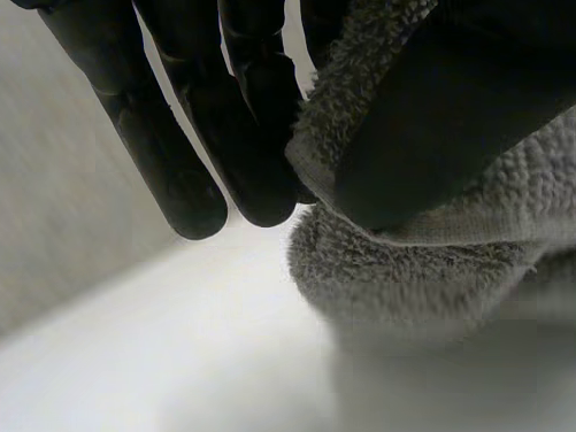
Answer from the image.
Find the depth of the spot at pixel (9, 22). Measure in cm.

Looks like 52.6 cm.

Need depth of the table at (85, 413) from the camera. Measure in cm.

I'd estimate 38.3 cm.

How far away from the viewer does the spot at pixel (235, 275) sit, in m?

It's roughly 0.507 m from the lens.

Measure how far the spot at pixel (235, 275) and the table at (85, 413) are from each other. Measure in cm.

~19.4 cm

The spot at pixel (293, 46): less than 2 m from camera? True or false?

True

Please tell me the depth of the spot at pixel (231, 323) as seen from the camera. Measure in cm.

That's 42.7 cm.

